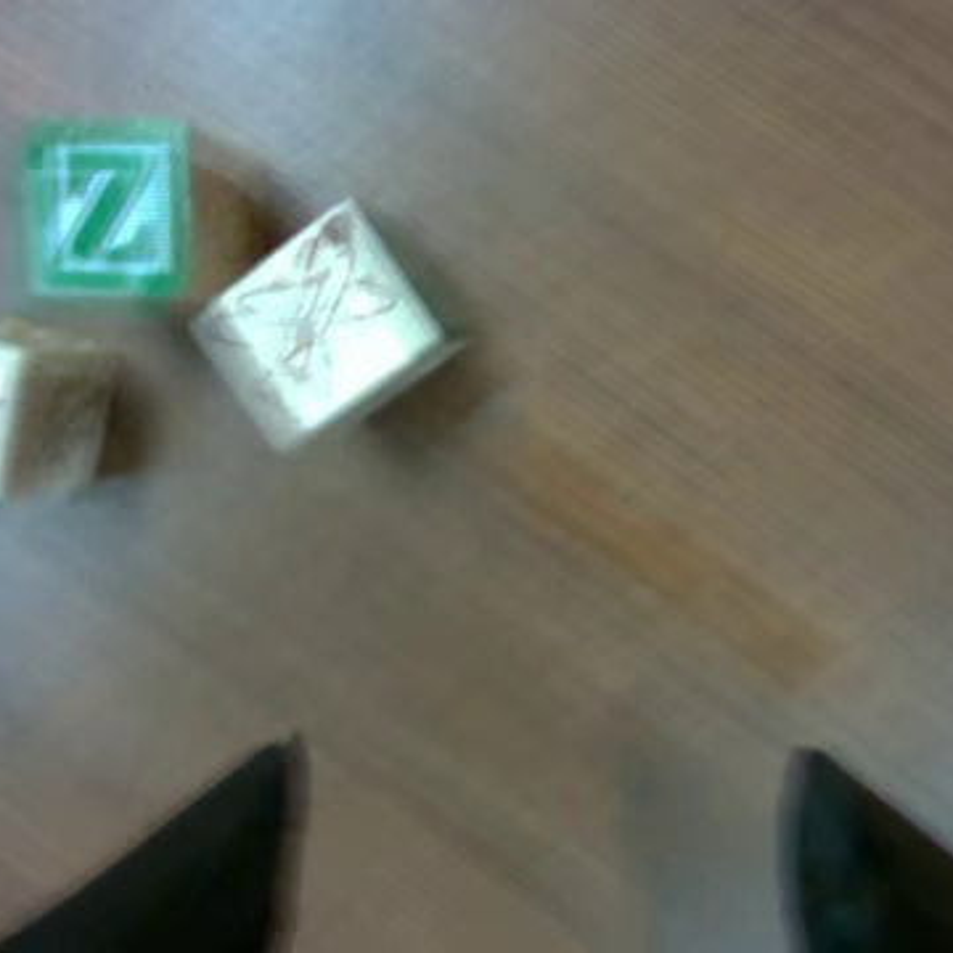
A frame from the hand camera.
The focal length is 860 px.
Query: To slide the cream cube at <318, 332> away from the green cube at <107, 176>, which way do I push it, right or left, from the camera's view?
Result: Right
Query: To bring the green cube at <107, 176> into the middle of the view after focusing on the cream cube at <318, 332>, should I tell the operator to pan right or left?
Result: Left
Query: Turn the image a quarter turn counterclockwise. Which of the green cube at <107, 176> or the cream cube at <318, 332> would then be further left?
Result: The green cube
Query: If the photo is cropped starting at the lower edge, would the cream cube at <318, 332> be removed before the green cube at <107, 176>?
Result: Yes
